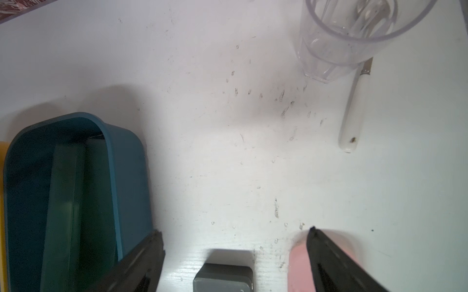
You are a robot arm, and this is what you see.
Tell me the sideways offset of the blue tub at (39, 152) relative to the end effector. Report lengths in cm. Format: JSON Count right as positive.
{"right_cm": -26.8}

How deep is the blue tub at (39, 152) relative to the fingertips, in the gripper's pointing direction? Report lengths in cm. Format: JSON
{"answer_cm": 13.1}

